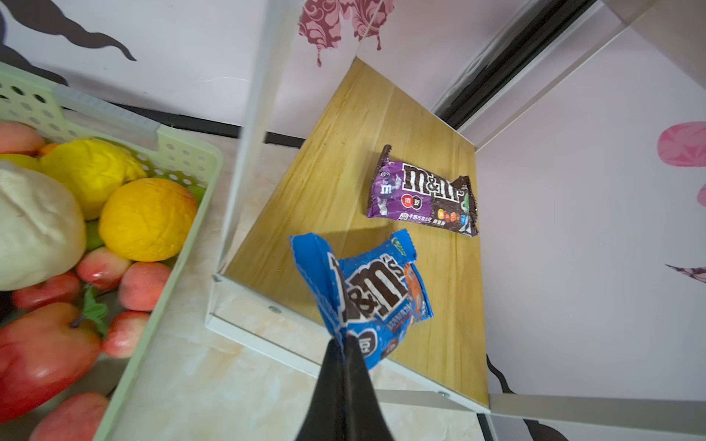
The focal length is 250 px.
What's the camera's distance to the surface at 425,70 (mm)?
413 mm from the camera.
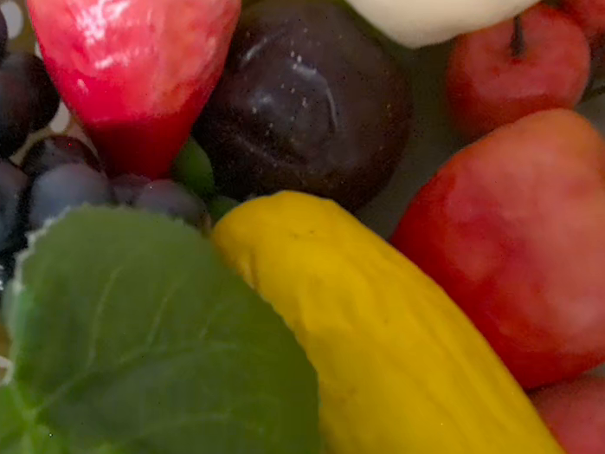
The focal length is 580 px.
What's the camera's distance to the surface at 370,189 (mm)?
159 mm from the camera.
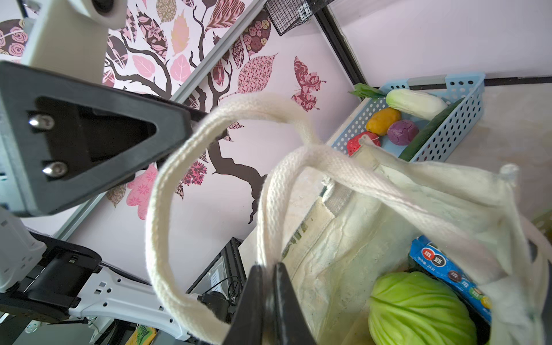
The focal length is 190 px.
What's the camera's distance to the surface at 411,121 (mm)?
478 mm from the camera.
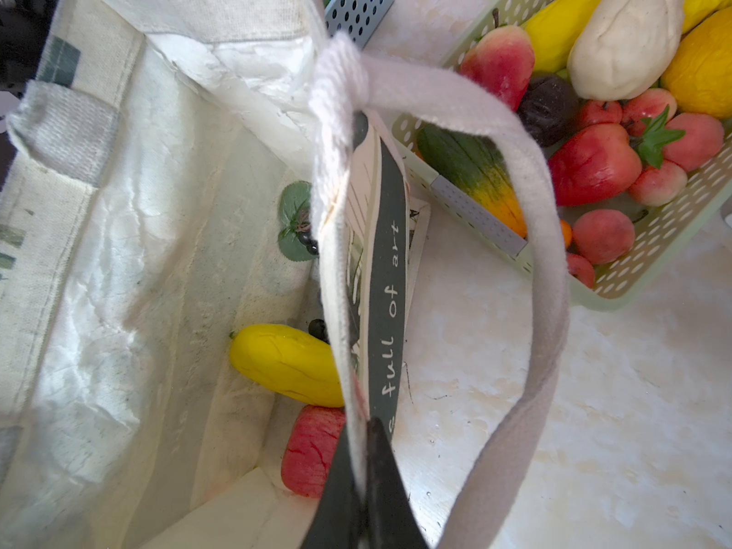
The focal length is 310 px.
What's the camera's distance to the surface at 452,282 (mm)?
303 mm from the camera.
